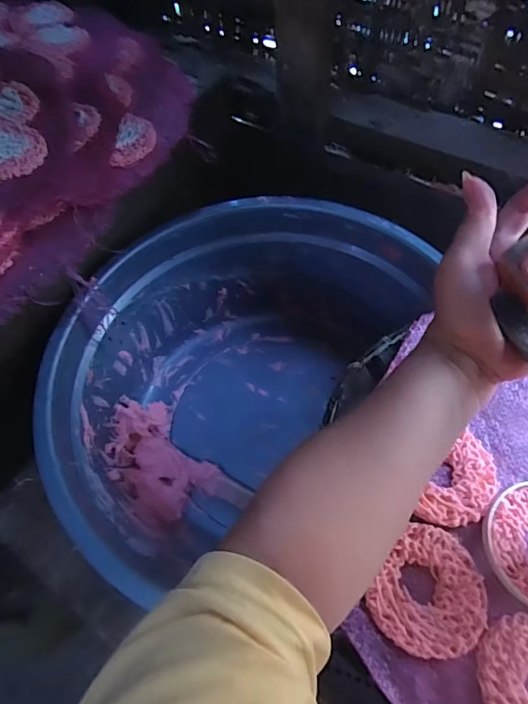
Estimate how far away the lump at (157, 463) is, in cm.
53.0
